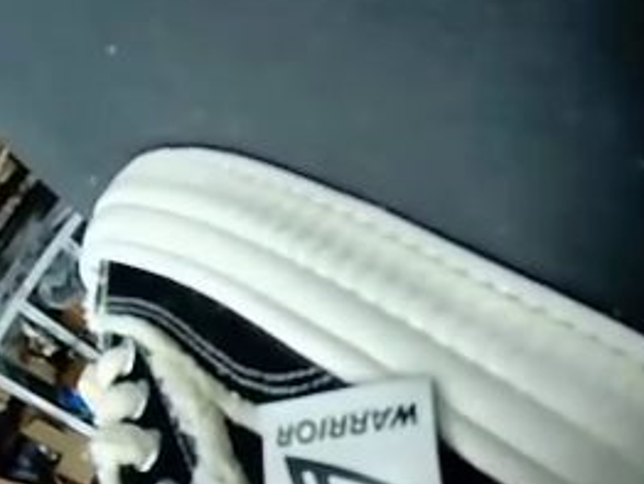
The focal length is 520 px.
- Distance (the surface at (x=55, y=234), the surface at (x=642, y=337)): 272 centimeters
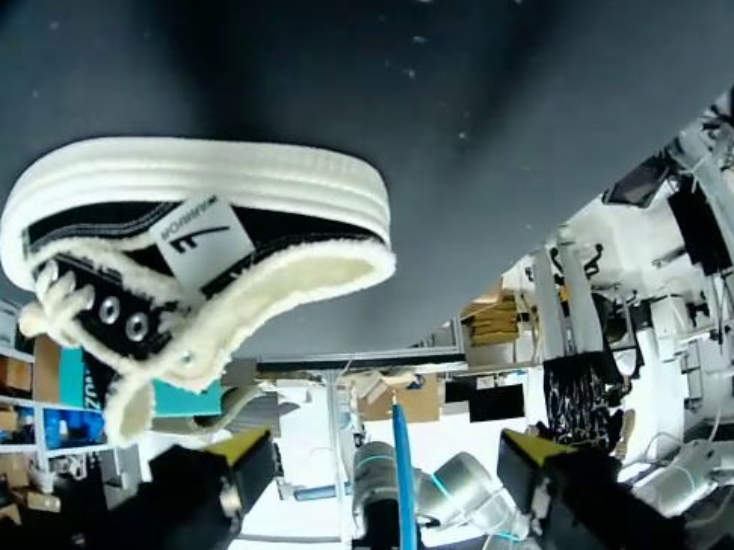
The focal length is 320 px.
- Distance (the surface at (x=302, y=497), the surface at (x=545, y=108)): 190 centimeters
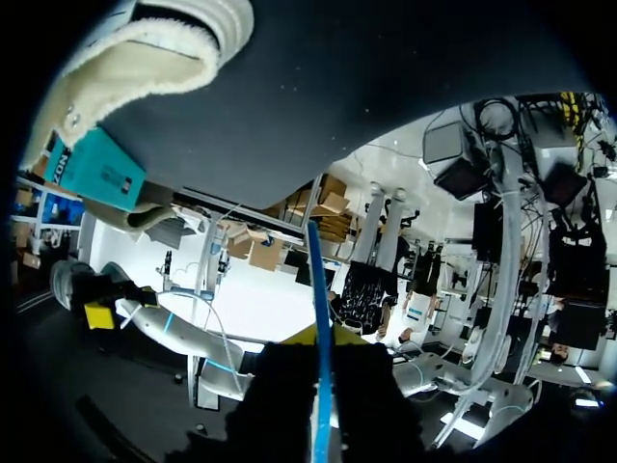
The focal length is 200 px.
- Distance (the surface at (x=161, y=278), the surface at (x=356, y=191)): 328 centimeters
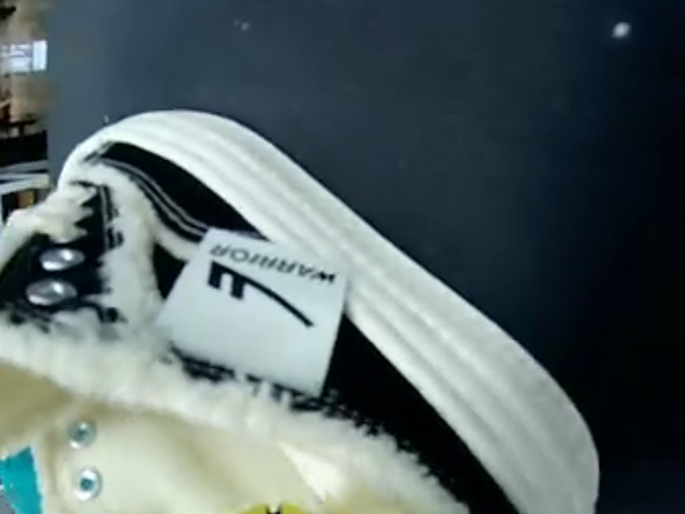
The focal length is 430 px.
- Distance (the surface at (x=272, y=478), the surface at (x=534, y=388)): 8 centimeters
